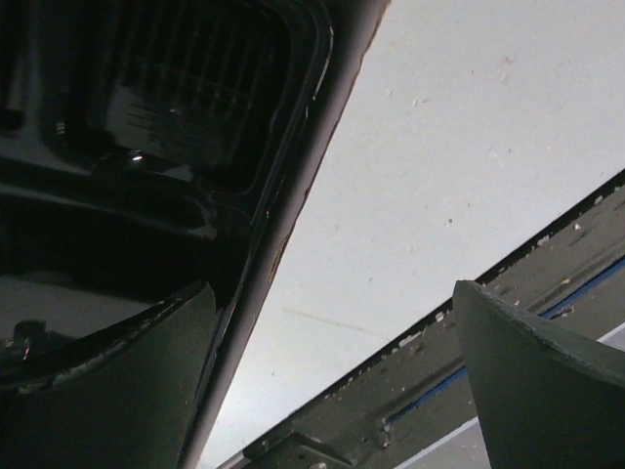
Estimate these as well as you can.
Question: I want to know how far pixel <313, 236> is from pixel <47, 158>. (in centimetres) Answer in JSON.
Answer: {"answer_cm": 11.5}

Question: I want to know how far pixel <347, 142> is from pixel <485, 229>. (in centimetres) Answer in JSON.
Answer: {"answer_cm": 9.9}

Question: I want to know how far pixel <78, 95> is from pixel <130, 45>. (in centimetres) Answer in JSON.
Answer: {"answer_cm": 2.5}

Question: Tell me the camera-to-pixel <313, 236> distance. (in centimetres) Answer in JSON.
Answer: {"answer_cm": 21.2}

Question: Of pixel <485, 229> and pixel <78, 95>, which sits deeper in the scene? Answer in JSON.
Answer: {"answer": "pixel <485, 229>"}

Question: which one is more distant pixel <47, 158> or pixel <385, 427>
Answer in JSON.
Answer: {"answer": "pixel <385, 427>"}

